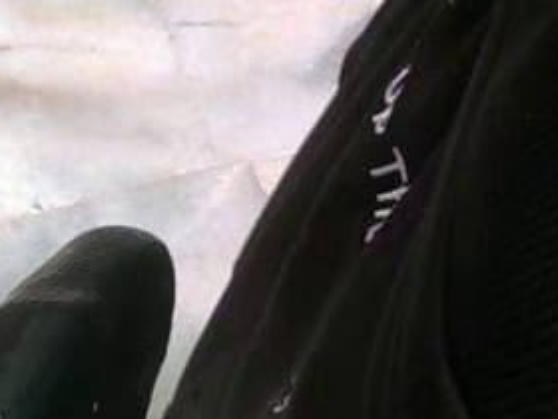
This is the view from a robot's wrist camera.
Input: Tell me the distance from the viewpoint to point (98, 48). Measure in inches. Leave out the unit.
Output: 36
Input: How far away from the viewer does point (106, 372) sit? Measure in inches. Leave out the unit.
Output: 3
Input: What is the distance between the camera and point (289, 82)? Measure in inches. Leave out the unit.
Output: 38
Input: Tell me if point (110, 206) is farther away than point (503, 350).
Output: yes
